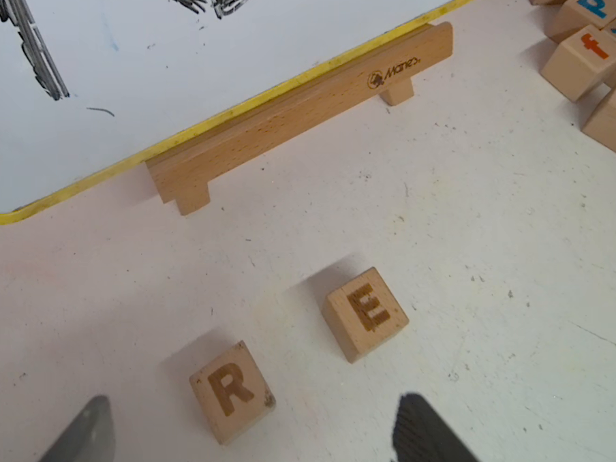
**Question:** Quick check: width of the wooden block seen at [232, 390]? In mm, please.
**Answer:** approx. 30 millimeters

